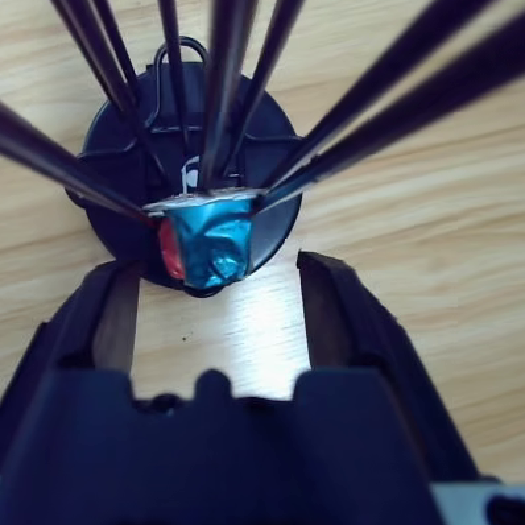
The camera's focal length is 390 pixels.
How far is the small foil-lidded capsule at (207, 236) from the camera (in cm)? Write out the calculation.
Real size ≈ 2.6 cm
Edge pixels: (202, 196), (215, 287)
Apparent size = √((215 − 202)² + (287 − 196)²) = 92 px
Distance from the camera = focal length × real size ÷ apparent size = 390 × 2.6 ÷ 92 = 11.0 cm
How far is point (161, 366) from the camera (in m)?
0.21
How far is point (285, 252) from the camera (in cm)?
20.7
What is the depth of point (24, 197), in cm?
19.8
